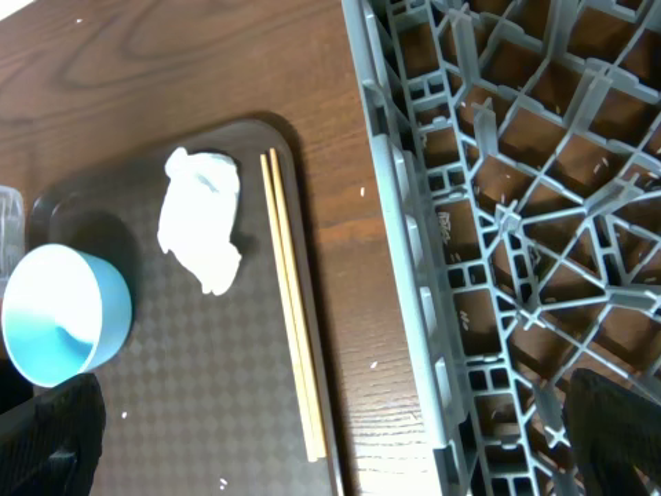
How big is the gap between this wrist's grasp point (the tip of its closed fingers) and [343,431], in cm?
25.8

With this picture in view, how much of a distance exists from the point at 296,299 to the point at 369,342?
6.4 cm

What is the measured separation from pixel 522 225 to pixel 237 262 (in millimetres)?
215

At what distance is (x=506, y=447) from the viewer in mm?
279

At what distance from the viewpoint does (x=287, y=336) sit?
13.80 inches

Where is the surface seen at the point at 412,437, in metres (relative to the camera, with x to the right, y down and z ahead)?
(0.058, 0.133, 0.314)

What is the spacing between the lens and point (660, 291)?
0.25m

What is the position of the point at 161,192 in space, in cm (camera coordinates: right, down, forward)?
(-15.3, -5.1, 40.6)

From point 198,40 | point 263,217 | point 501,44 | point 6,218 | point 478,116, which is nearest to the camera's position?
point 478,116

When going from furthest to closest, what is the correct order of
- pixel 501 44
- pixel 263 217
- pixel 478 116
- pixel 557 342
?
1. pixel 263 217
2. pixel 501 44
3. pixel 557 342
4. pixel 478 116

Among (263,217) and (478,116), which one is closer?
(478,116)

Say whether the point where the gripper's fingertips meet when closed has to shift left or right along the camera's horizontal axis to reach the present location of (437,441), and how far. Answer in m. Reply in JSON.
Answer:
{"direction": "right", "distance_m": 0.049}

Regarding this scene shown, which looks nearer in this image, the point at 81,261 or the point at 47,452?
the point at 47,452

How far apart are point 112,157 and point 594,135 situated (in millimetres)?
408

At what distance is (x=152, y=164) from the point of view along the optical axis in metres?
0.41

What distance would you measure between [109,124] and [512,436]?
43.8 centimetres

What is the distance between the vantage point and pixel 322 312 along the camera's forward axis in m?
0.34

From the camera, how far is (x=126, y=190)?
42.1cm

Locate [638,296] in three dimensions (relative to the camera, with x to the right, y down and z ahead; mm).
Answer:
(178, 28, 253)

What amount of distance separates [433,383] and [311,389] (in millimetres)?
141

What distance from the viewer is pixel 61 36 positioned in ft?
1.54

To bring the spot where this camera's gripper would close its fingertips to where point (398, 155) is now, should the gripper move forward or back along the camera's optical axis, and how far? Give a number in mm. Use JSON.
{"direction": "forward", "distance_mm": 144}

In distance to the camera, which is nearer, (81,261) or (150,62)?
(81,261)

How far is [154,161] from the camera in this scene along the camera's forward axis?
0.41 meters

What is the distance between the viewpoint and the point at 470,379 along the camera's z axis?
288 mm

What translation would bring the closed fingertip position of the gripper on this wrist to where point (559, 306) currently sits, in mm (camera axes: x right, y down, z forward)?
(138, 1, 174)

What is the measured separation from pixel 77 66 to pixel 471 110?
39.9 cm
